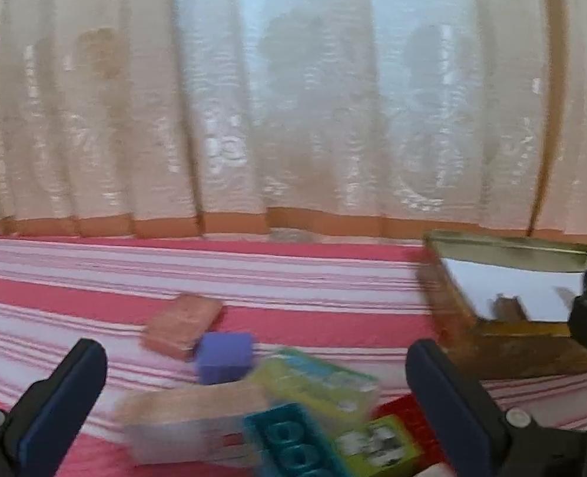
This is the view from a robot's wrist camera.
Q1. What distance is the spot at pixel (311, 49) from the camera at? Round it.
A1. 39 cm

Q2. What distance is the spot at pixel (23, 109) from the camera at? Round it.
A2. 38 cm

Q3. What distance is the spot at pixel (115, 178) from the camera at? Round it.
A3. 44 cm

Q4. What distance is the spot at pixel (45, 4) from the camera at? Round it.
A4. 32 cm

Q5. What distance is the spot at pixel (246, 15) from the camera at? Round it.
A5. 40 cm

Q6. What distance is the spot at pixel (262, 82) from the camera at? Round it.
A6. 44 cm

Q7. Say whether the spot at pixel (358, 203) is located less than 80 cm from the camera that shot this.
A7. yes

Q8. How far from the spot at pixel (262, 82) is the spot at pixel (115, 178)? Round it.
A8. 24 cm

